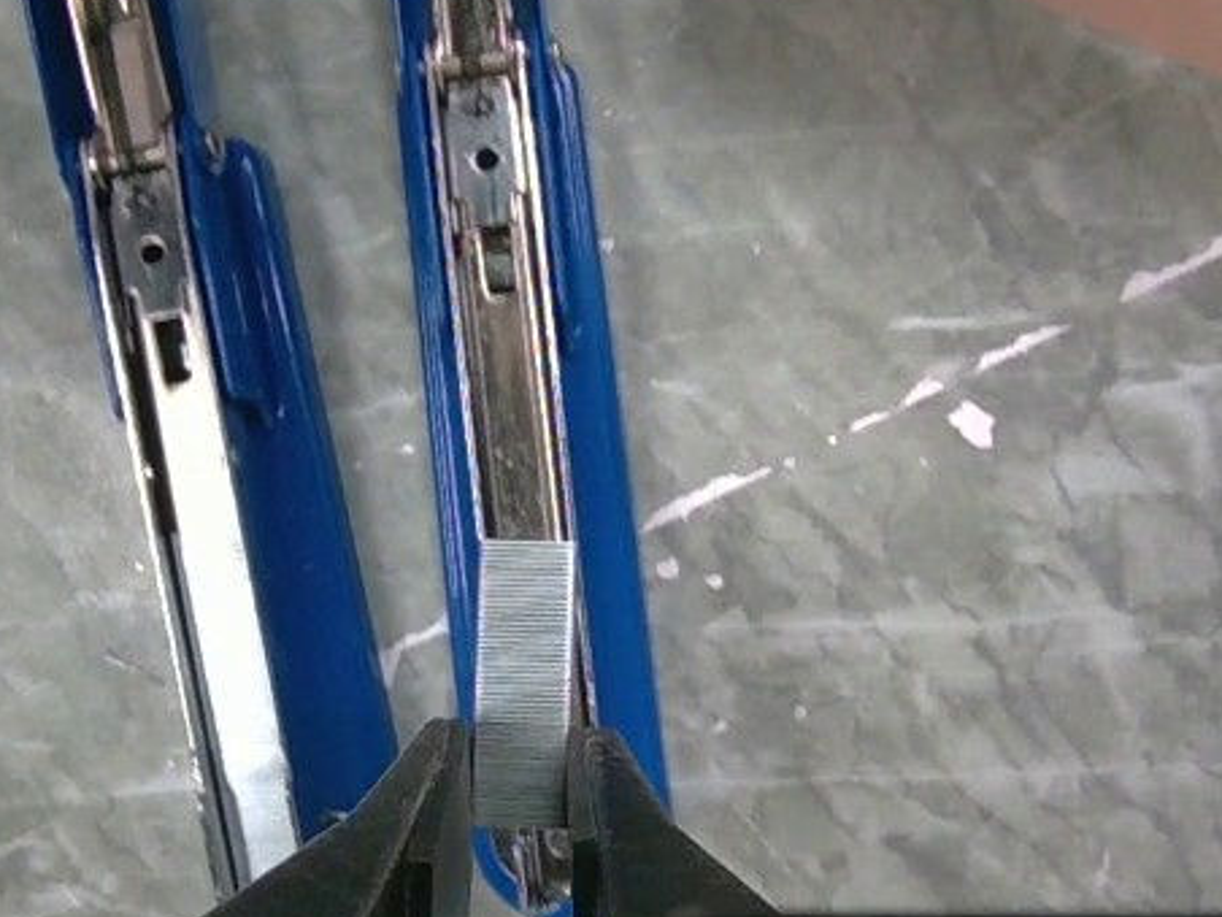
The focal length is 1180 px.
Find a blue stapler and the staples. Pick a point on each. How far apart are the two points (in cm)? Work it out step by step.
Blue stapler: at (220, 420), depth: about 18.8 cm
Staples: at (528, 650), depth: about 15.1 cm
Gap in the image plane: about 6.2 cm
Depth gap = 18.8 - 15.1 = 3.7 cm
Straight-line distance = sqrt(gap in the image plane^2 + depth gap^2) = sqrt(6.2^2 + 3.7^2) = 7.2 cm
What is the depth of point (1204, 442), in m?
0.209
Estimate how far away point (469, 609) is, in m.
0.211
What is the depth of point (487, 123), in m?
0.183
